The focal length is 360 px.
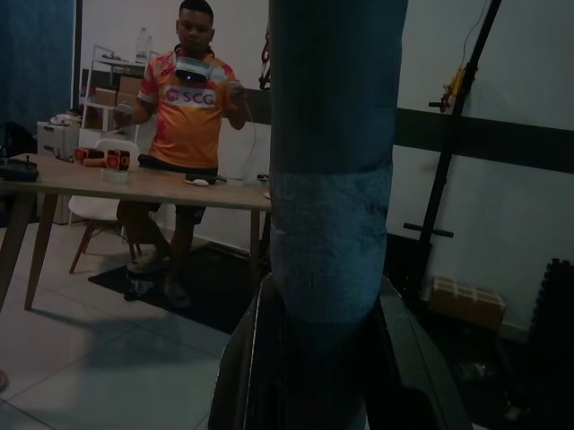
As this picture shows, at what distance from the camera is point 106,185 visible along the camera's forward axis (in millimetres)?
1110

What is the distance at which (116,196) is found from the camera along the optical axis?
105.4 centimetres

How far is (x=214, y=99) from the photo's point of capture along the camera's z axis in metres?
1.640

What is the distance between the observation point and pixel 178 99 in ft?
5.238

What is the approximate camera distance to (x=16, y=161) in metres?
1.054

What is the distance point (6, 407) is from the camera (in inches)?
41.66

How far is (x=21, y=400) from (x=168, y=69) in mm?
1315

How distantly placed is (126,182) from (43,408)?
2.327 ft

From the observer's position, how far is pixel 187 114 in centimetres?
160.6

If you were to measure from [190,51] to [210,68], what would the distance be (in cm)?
10.5

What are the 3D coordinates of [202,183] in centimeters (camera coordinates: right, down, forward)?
(-33.2, -11.6, 137.3)

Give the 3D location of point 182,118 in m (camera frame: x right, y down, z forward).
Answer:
(-0.477, -0.422, 1.603)

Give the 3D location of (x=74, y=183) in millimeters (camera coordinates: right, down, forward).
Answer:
(-645, -92, 1080)

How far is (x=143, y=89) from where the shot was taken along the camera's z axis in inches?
64.71

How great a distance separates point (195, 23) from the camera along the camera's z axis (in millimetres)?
1454
